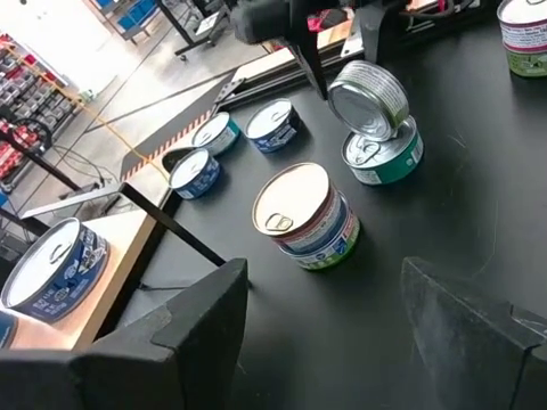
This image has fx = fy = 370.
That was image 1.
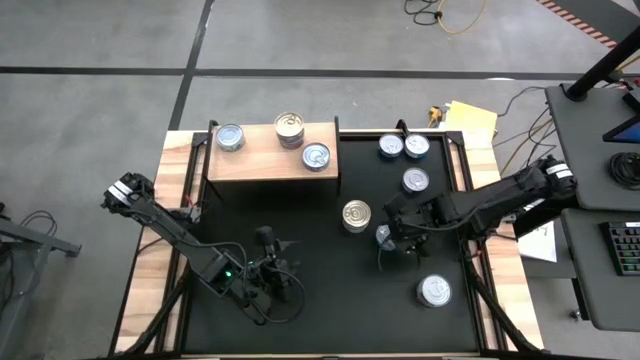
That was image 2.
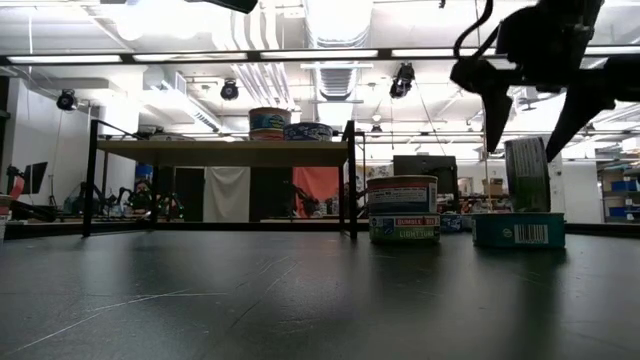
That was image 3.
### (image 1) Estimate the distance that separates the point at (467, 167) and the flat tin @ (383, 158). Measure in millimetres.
81 mm

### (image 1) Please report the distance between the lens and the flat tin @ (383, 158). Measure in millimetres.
378 mm

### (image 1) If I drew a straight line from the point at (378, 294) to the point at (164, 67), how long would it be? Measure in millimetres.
4971 mm

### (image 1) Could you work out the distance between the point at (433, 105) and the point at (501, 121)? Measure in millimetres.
88 mm

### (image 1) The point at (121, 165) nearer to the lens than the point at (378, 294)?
No

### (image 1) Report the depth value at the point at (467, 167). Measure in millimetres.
349 mm

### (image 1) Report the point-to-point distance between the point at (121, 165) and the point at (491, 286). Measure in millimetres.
3530 mm

